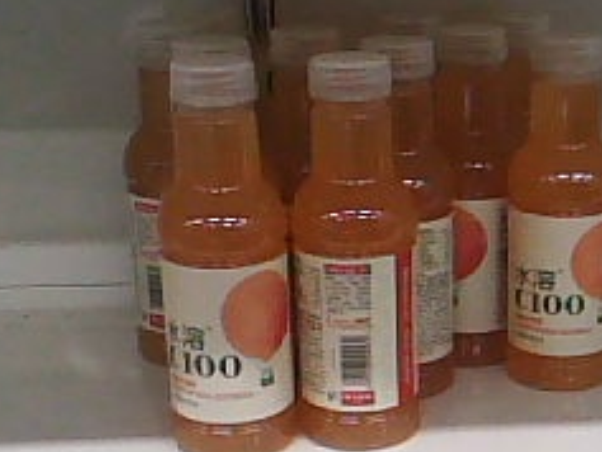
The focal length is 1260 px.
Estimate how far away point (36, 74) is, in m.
0.79
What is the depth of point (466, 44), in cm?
70.2
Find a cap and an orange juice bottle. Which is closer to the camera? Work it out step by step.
Cap: at (349, 77), depth ≈ 59.6 cm
Orange juice bottle: at (562, 173), depth ≈ 68.7 cm
Compare the depths: 59.6 < 68.7
Closer: cap
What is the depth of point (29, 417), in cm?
68.8
